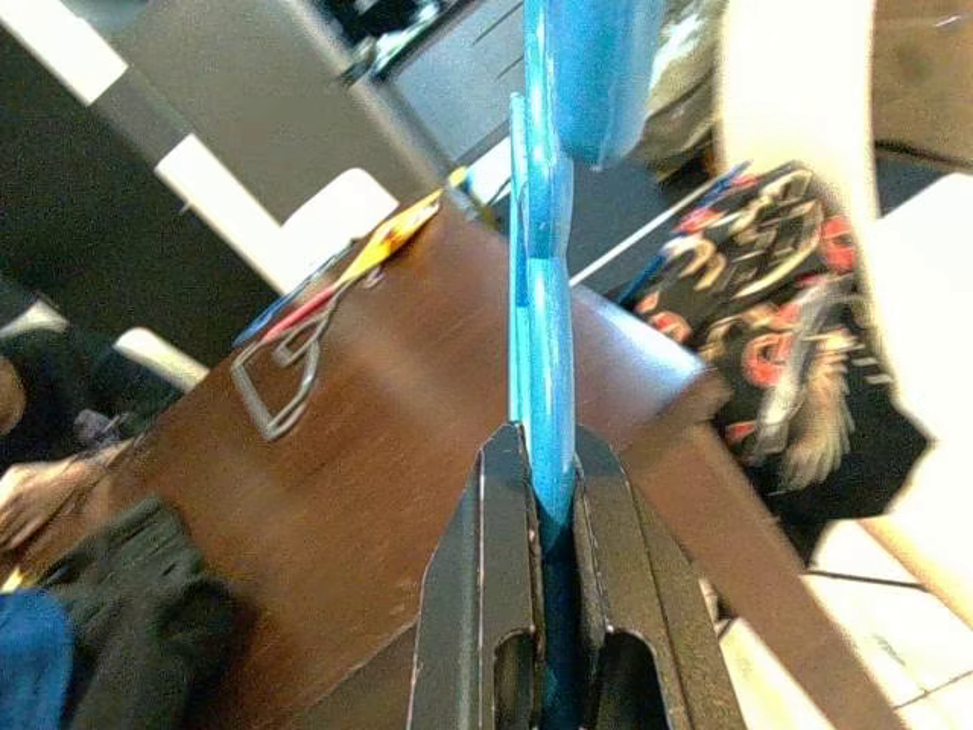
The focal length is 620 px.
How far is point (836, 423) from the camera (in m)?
0.430
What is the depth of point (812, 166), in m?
0.501
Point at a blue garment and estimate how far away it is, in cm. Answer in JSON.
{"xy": [35, 627], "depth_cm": 31.6}
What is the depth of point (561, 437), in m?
0.085
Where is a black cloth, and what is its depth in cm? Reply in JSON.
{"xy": [149, 615], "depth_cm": 29.4}
